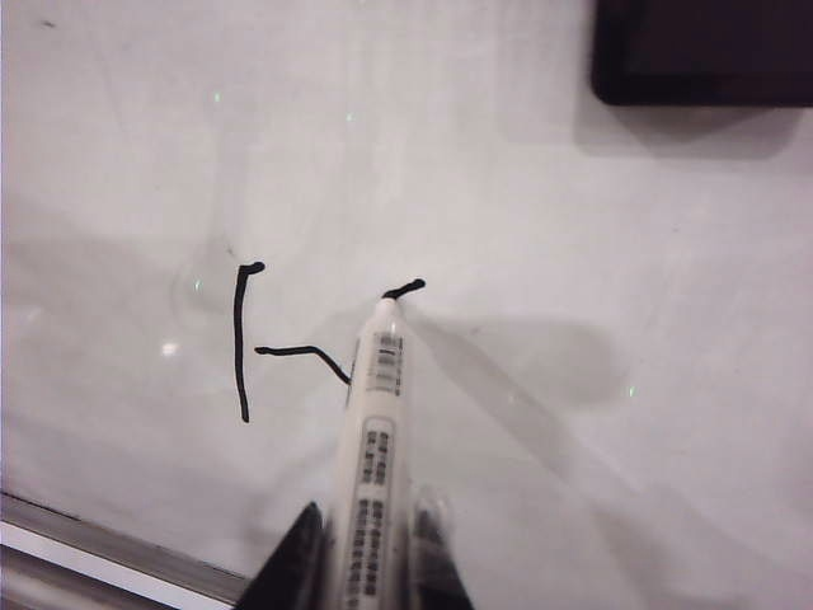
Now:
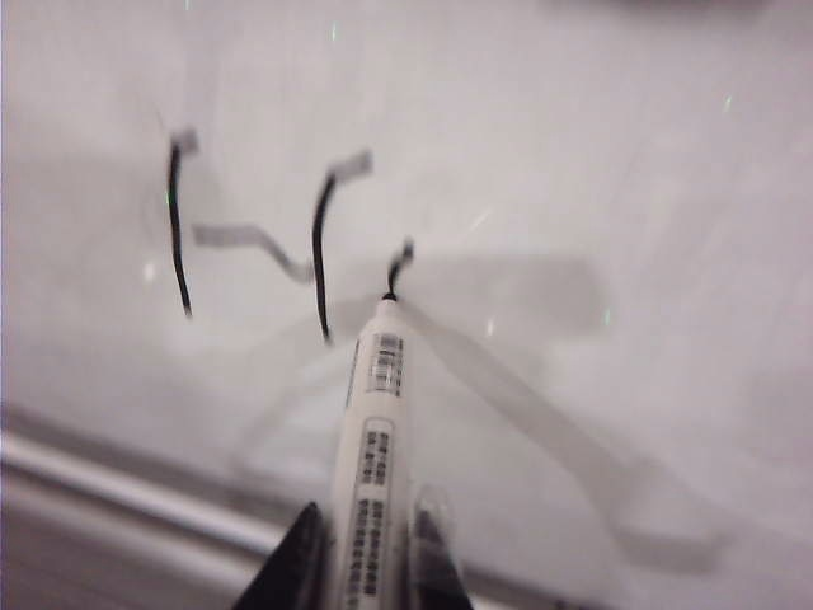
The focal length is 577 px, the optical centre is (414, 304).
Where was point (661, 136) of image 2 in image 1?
[695, 260]
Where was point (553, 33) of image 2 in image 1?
[590, 175]
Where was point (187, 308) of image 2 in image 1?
[245, 416]
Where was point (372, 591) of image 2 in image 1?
on the gripper
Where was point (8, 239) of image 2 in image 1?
[76, 355]
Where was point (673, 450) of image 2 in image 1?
[727, 550]
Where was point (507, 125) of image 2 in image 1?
[551, 251]
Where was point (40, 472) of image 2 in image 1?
[89, 577]
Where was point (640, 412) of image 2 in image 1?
[692, 513]
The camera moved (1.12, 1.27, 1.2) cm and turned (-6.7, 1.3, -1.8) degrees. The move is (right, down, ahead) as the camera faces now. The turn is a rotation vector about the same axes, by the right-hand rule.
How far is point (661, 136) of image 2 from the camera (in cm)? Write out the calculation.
Same point in image 1: (695, 260)
Lens distortion: small
Without the rotation = (695, 260) rotated by (6.7, -1.3, 1.8) degrees = (685, 201)
Shift in y = 201 - 136 = 65 px
Pixels from centre = 201 - 304 = -103 px
Depth = (focal length * move down - pixels from centre * move ahead) / shift = (577 * 1.27 - (-103) * 1.2) / 65 = (732.79 - (-123.6)) / 65 = 856.39 / 65 = 13.2 cm
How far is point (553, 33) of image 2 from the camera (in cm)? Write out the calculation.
Same point in image 1: (590, 175)
Lens distortion: small
Without the rotation = (590, 175) rotated by (6.7, -1.3, 1.8) degrees = (587, 109)
Shift in y = 109 - 33 = 76 px
Pixels from centre = 109 - 304 = -195 px
Depth = (focal length * move down - pixels from centre * move ahead) / shift = (577 * 1.27 - (-195) * 1.2) / 76 = (732.79 - (-234)) / 76 = 966.79 / 76 = 12.7 cm
